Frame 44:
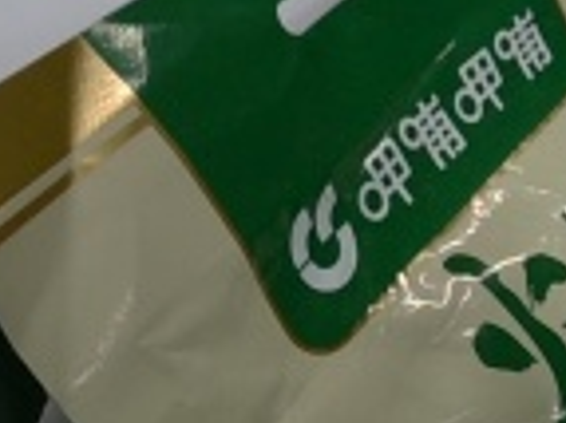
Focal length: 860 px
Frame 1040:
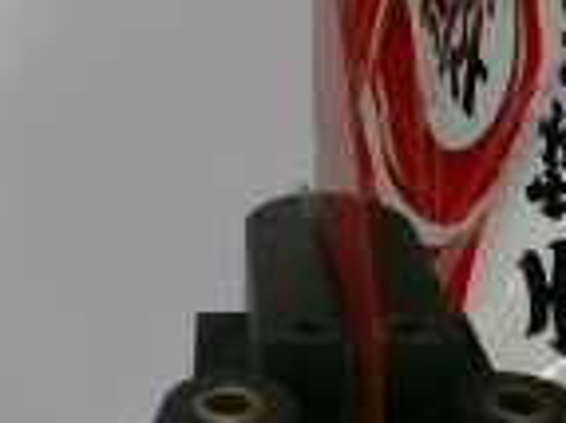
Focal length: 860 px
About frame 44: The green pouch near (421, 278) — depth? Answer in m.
About 0.121 m
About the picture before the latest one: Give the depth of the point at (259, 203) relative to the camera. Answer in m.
About 0.104 m
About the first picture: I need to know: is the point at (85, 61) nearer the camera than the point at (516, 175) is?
Yes
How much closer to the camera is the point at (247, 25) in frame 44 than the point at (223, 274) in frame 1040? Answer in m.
0.097 m
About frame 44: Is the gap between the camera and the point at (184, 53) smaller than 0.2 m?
Yes
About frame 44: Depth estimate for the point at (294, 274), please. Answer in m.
About 0.108 m
